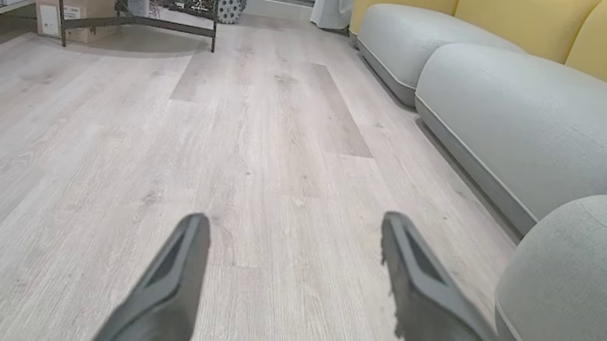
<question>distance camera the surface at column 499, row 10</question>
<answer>2.344 metres or so.</answer>
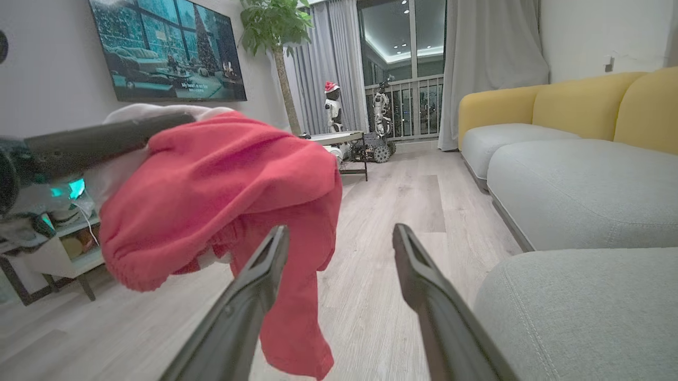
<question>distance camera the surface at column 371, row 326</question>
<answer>0.817 metres or so.</answer>
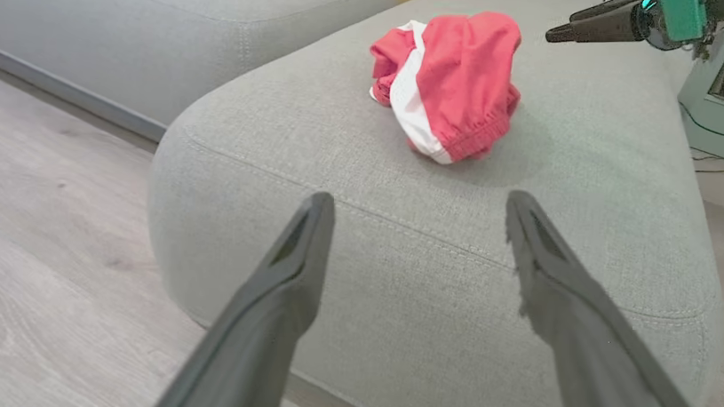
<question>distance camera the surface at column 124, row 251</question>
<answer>0.764 metres or so.</answer>
